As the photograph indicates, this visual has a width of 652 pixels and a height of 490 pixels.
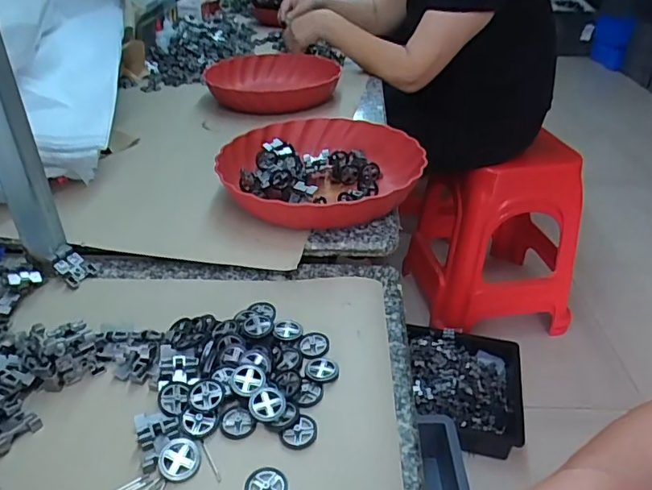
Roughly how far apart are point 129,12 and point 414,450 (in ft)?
2.656

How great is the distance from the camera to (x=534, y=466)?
3.609ft

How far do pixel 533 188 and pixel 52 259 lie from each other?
1046 millimetres

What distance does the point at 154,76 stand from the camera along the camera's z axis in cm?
102.1

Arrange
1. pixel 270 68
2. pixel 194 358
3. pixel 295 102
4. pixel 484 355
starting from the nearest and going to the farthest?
pixel 194 358
pixel 295 102
pixel 270 68
pixel 484 355

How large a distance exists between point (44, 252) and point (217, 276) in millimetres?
175

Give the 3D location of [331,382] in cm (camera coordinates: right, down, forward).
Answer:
(0.4, 10.9, 41.0)

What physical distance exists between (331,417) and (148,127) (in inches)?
22.29

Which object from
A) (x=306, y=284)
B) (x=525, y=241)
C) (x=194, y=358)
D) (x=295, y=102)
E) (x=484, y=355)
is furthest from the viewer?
(x=525, y=241)

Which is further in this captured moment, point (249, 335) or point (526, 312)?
point (526, 312)

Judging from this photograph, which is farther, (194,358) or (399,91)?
(399,91)

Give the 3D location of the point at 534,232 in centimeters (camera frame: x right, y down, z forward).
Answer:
(62.6, -3.7, 155.1)

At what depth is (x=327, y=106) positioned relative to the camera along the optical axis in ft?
2.940

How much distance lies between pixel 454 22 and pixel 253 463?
83.7 centimetres

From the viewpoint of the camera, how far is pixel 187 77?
1.016 m

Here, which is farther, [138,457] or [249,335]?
[249,335]

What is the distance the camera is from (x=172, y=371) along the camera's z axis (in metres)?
0.411

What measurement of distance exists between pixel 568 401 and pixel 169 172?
1287 mm

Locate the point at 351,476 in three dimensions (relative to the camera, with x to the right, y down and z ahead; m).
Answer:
(0.017, 0.158, 0.353)

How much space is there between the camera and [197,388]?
39.4cm

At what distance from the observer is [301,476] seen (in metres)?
0.353

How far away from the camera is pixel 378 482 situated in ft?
1.150

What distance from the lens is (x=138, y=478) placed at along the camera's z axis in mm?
348
